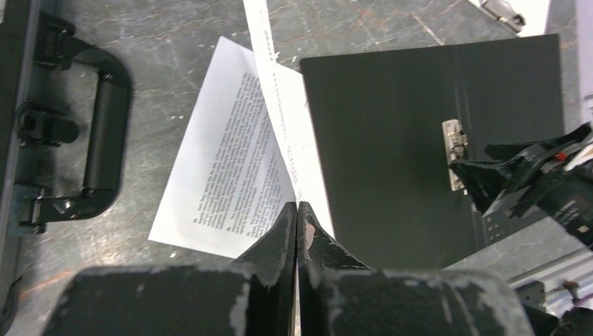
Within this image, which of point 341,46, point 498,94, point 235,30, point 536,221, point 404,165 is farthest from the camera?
point 536,221

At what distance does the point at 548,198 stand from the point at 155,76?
1.308 feet

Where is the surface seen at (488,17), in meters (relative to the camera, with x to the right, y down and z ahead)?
(0.292, -0.228, 0.462)

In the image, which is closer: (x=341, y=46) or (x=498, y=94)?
(x=341, y=46)

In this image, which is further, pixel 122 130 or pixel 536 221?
pixel 536 221

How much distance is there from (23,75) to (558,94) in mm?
724

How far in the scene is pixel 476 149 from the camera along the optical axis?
0.451m

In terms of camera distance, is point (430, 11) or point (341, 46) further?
point (430, 11)

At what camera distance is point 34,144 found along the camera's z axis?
21.9 centimetres

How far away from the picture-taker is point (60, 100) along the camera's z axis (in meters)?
0.258

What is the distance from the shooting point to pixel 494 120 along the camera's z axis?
467mm

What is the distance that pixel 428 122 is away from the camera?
41.4cm

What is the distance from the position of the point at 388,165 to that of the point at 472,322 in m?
0.373

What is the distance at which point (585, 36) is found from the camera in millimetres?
563

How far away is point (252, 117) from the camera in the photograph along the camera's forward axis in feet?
1.053

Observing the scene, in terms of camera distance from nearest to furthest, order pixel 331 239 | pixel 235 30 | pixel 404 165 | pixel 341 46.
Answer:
pixel 331 239 < pixel 235 30 < pixel 341 46 < pixel 404 165

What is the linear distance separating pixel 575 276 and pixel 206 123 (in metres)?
0.707

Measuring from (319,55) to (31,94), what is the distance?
26.0 centimetres

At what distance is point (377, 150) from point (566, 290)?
0.489m

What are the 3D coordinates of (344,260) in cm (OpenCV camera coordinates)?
(1.2, 2.4, 7.9)

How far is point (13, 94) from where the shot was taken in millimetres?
206

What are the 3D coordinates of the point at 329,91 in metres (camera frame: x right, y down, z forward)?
(0.038, -0.088, 0.355)

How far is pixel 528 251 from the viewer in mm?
510
